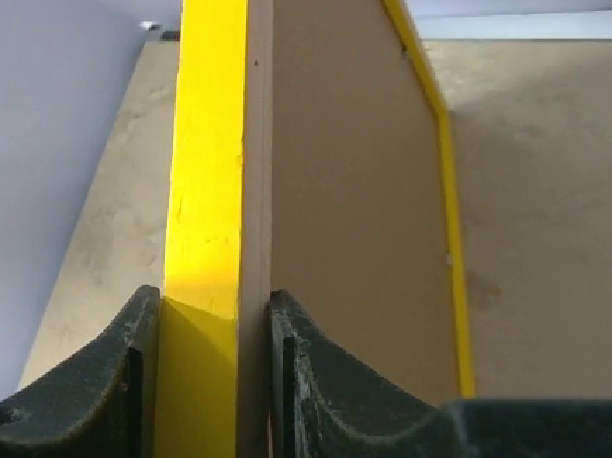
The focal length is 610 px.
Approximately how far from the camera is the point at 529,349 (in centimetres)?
40.7

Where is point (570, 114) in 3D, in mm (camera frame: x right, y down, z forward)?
(172, -76, 431)

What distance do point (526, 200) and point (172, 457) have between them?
0.370 metres

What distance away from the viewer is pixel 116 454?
70mm

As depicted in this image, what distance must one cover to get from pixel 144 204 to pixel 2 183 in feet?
0.748

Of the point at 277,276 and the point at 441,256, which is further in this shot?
the point at 441,256

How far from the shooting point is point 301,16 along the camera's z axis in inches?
7.57

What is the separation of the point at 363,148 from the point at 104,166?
2.107 feet

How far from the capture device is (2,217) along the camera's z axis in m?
0.798

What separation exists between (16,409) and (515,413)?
0.198ft

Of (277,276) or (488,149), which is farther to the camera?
(488,149)

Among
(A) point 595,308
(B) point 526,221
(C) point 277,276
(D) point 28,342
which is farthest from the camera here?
(D) point 28,342

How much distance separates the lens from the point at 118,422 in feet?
0.244

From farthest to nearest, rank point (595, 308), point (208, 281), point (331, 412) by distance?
point (595, 308)
point (208, 281)
point (331, 412)

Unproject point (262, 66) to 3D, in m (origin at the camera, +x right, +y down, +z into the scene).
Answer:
(-0.010, -0.037, 0.139)

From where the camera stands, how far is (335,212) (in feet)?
0.665

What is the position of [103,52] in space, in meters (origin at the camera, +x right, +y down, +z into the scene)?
(-0.294, -0.256, 0.855)

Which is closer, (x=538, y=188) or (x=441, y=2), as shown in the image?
(x=538, y=188)

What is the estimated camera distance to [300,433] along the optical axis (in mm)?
78

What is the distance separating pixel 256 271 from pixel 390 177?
0.563 ft

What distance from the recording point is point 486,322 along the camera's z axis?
0.428 metres

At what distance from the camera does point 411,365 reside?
28.4cm

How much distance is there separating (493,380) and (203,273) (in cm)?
33.8
